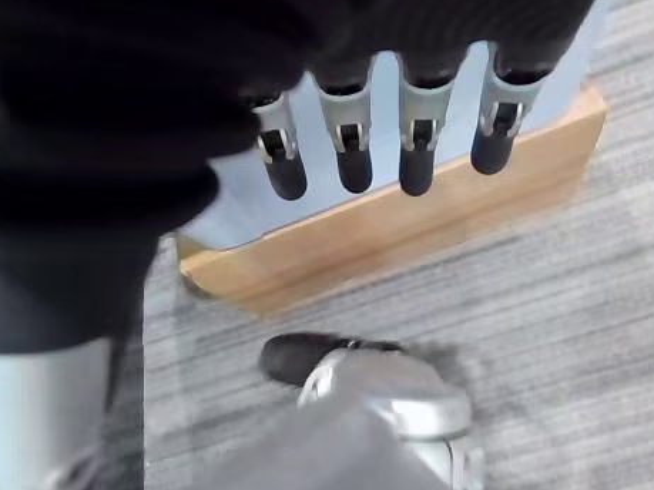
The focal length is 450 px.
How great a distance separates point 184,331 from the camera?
2.296ft

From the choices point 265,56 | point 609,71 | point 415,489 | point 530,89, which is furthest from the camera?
point 609,71

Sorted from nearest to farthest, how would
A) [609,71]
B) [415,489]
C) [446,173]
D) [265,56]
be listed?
[265,56] → [415,489] → [446,173] → [609,71]

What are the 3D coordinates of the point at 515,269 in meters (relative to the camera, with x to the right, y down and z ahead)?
(0.250, 0.033, 0.589)

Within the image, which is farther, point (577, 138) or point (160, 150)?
point (577, 138)

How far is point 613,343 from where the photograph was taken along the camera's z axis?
1.714ft

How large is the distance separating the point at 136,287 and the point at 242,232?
378 millimetres

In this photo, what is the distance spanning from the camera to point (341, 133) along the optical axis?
14.3cm

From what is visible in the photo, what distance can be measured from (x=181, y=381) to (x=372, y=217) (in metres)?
0.385

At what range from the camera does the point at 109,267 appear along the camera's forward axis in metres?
0.091

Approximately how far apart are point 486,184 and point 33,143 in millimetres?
506

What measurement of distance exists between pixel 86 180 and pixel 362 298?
22.66 inches

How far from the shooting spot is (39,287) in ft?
0.303

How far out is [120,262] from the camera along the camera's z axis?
0.301 feet

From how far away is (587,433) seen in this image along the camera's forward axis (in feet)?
1.626

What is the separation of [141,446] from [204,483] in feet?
1.654

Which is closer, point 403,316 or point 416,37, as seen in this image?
point 416,37

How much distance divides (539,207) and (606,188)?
0.092 metres

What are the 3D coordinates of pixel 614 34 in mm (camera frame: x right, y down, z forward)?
(433, -316, 675)

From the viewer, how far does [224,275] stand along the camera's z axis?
0.526 metres

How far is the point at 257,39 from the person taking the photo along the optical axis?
0.063 meters

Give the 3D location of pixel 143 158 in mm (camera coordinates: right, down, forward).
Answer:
(-28, -13, 72)

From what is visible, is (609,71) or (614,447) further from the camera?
(609,71)
